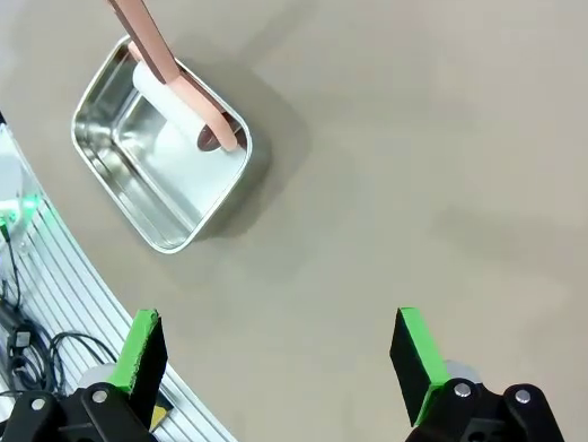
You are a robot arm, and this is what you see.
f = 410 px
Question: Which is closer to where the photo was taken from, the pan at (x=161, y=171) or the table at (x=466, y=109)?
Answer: The table.

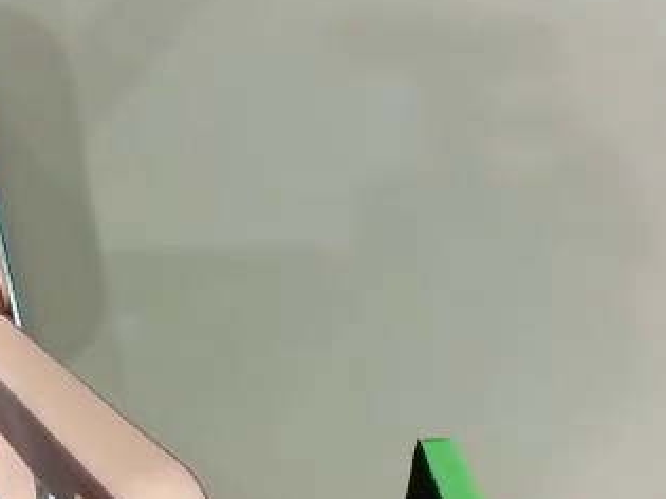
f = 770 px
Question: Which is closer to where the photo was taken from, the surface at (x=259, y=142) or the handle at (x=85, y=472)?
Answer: The handle at (x=85, y=472).

